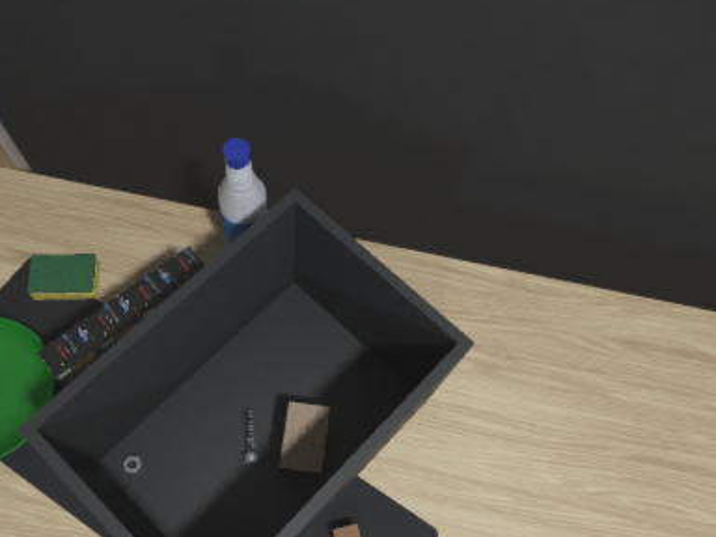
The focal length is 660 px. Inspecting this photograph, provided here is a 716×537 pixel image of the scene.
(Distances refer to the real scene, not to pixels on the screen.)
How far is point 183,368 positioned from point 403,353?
277 millimetres

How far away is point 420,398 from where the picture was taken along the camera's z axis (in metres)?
0.650

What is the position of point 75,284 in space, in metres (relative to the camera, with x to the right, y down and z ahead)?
(-0.382, 0.021, 0.867)

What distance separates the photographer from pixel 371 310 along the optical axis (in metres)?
0.788

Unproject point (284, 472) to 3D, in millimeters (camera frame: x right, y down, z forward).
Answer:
(-90, 252, 786)

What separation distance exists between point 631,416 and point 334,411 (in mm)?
399

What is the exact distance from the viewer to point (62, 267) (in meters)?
0.876

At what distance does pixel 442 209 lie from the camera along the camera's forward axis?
113.5 cm

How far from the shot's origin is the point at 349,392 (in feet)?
2.842

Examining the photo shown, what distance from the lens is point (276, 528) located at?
782 millimetres

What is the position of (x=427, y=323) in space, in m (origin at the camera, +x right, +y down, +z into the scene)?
(0.074, 0.059, 0.700)

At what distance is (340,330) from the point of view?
903mm

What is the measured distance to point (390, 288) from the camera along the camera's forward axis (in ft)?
2.319

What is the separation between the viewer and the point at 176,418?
2.716ft
